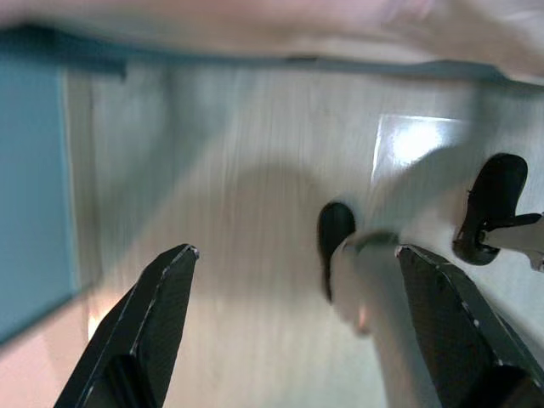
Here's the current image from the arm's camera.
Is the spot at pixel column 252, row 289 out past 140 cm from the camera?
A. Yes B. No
B

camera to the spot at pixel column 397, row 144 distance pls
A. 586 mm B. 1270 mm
A

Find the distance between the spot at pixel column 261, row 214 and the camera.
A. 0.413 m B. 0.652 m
B

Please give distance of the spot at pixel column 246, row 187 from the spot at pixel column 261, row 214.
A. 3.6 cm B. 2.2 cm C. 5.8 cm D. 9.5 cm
C

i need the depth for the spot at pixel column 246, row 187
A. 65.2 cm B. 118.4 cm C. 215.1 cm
A

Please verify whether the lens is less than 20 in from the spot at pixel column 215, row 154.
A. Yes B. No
B

